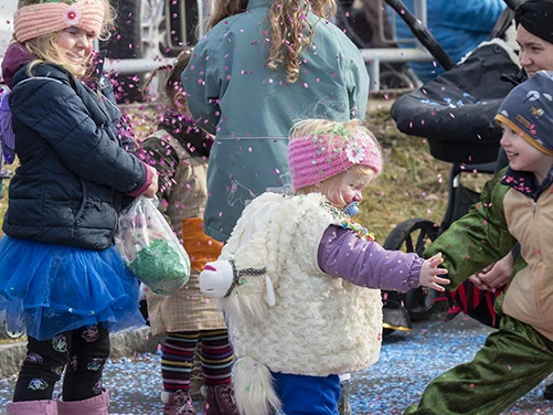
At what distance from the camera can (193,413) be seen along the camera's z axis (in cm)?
1080

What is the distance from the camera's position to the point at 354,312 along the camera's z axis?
8.64 m

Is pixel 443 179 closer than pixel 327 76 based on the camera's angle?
No

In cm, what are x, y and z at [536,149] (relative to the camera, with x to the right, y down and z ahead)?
(84, -19, 915)

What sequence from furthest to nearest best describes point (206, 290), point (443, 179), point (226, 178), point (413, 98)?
point (443, 179) → point (413, 98) → point (226, 178) → point (206, 290)

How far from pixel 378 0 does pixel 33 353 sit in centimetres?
1201

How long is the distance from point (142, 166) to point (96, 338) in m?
0.61

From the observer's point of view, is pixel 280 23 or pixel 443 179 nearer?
pixel 280 23

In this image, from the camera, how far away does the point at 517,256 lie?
9810mm

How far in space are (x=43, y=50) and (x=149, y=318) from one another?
192 cm

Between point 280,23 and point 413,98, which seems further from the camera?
point 413,98

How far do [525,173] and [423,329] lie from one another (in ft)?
16.6

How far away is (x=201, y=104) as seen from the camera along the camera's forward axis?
1015 centimetres

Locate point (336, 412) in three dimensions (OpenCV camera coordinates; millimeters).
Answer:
(183, 630, 8706)

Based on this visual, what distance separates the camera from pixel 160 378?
496 inches

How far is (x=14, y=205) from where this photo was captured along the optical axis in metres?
9.22

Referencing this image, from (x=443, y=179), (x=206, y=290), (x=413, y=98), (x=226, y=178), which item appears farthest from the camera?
(x=443, y=179)

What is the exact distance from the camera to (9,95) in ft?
30.4

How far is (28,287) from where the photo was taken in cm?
906

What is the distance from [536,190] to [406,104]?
10.3 ft

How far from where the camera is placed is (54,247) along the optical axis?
914 cm

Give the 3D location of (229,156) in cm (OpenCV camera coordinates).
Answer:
(-17, -18, 992)

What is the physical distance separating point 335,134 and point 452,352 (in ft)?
15.7
